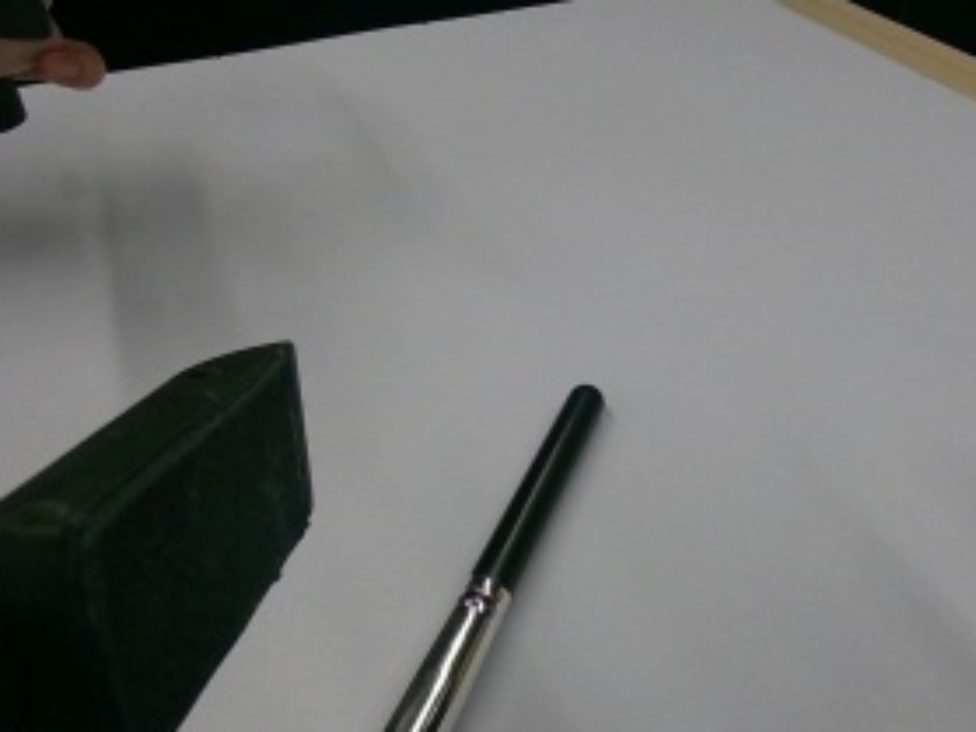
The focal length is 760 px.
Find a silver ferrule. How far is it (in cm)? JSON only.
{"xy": [456, 646], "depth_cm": 17.4}
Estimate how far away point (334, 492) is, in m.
0.218
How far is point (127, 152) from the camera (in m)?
0.363
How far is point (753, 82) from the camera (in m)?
0.440
